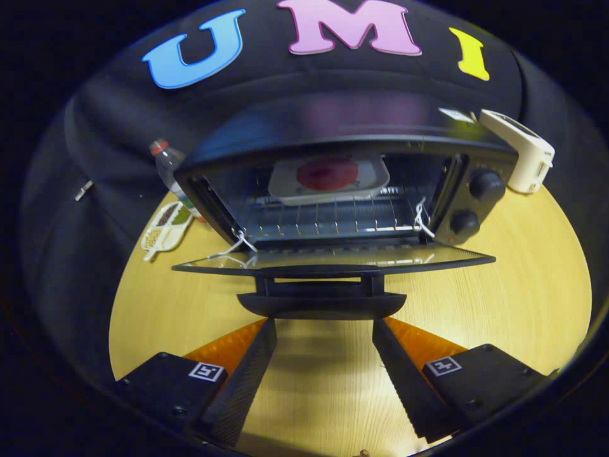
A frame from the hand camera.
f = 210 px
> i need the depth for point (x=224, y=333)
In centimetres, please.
22.1
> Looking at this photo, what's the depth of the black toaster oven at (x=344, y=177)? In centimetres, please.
27.6
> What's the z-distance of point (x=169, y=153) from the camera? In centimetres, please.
25.3
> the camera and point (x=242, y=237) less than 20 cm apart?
no
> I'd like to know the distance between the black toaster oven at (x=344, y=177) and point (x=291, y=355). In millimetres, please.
269
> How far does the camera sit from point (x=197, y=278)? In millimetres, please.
286
